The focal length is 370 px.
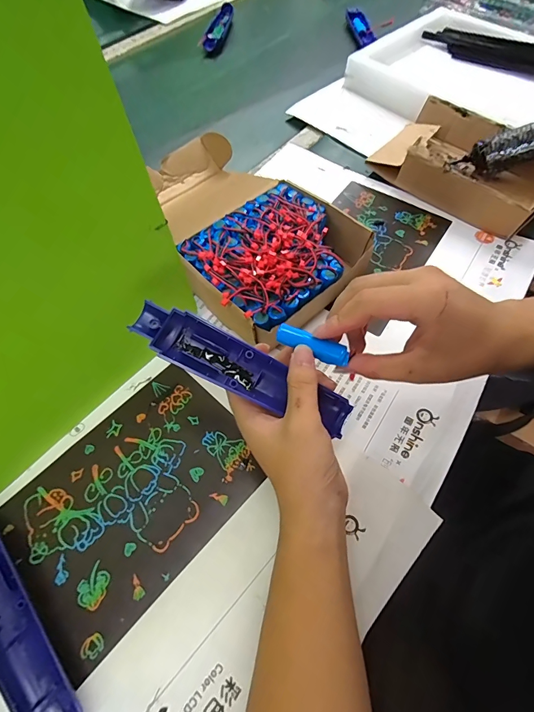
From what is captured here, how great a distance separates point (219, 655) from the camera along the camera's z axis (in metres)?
0.258

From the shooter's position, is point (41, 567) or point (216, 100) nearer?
point (41, 567)

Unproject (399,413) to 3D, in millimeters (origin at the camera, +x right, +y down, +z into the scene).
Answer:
(123, 54, 343)

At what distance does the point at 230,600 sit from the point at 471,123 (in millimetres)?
632

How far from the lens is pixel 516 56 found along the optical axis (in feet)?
1.951

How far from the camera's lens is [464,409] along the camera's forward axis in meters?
0.338

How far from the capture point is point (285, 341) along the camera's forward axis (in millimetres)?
268

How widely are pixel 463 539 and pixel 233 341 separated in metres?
0.334

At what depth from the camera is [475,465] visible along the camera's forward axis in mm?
466

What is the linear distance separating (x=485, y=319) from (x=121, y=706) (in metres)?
0.342

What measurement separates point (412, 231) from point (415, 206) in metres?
0.044

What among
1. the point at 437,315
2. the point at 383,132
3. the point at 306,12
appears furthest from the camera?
the point at 306,12

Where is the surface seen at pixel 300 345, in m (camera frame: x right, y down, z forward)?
(0.024, -0.007, 0.261)

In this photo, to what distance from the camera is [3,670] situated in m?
0.244

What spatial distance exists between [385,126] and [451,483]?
52.6 cm

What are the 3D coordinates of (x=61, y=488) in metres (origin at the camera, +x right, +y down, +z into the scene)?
(-0.173, 0.112, 0.312)

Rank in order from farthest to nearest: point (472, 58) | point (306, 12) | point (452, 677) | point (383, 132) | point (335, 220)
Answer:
1. point (306, 12)
2. point (472, 58)
3. point (383, 132)
4. point (335, 220)
5. point (452, 677)

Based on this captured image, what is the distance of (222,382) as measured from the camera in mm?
267

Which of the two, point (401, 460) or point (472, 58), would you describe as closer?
point (401, 460)

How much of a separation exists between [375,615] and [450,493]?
0.229m

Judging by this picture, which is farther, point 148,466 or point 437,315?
point 148,466

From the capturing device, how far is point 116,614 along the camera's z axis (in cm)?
27.1

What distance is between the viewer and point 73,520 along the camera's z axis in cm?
30.1
